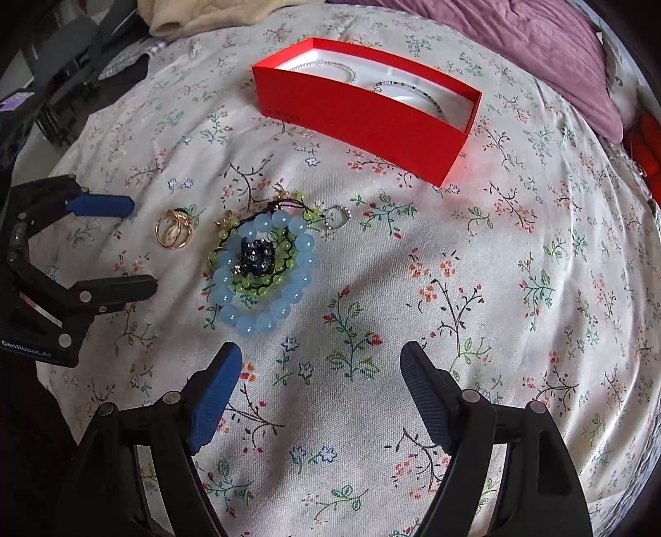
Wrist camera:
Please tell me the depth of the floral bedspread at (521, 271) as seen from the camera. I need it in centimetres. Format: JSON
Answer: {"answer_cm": 14.3}
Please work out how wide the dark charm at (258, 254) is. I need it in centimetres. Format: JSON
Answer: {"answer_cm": 2.1}
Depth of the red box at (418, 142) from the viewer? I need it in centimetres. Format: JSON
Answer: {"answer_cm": 15.0}
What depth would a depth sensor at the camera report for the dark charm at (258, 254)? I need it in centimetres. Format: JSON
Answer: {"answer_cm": 14.4}
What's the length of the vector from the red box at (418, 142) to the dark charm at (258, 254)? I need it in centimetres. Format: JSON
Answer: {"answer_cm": 13.2}
